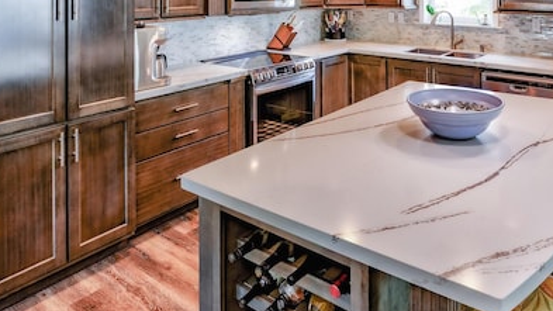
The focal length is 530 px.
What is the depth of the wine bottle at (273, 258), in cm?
160.8
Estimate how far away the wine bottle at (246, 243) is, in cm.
166.1
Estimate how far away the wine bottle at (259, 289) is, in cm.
168.8
